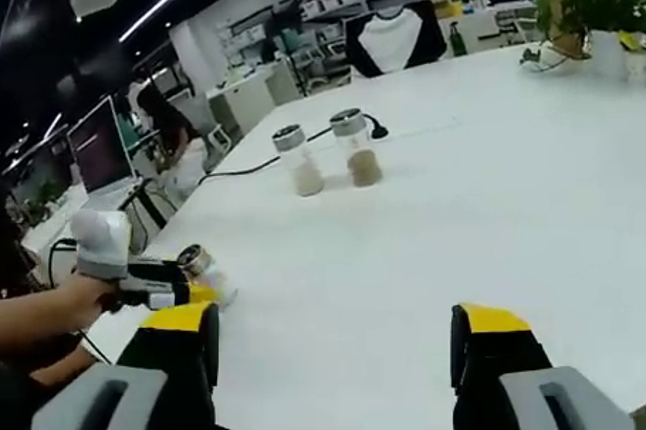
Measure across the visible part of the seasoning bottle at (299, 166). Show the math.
Physical span: about 13.0 cm
Endpoints: (284, 128), (312, 195)
Span in the image = sqrt((312 - 284)^2 + (195 - 128)^2) = 73 px
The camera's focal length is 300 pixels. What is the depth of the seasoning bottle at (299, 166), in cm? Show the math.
Distance = focal length * physical span / span in the image = 300 * 13.0 / 73 = 53.4 cm
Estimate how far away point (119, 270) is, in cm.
24.7
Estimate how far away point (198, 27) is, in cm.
529.1
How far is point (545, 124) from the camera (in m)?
0.45
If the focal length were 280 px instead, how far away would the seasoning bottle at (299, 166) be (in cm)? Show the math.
Distance = focal length * physical span / span in the image = 280 * 13.0 / 73 = 49.9 cm
